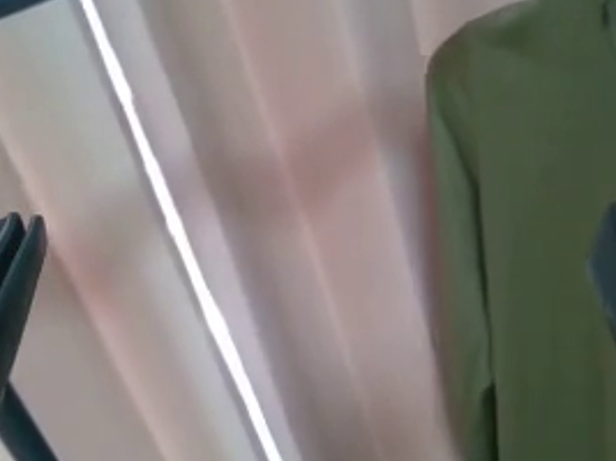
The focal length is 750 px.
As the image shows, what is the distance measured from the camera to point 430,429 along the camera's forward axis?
927 mm

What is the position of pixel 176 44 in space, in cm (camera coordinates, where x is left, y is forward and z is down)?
(11.4, 65.2, -16.0)

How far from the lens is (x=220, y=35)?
2.163 ft

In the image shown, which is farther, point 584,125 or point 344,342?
point 344,342

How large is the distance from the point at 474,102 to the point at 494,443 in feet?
1.198

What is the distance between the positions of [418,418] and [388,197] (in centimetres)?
30.6

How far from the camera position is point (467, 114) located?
58.2 centimetres

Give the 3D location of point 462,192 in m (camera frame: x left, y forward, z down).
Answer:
(-0.123, 0.618, -0.030)

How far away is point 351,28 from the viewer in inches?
26.79

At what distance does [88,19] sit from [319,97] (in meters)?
0.215

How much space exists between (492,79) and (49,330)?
0.478 m

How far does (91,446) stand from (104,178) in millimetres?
320

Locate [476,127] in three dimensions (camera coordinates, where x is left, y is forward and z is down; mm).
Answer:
(-125, 577, -76)

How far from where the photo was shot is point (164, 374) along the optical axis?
0.812 metres

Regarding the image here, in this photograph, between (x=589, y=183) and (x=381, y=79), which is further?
(x=381, y=79)

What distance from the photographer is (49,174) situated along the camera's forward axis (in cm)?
67.1

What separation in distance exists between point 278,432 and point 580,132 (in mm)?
520

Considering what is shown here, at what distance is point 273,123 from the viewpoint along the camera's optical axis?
70.5 centimetres

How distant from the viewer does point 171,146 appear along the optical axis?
69.1 centimetres

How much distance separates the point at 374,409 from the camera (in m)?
0.903
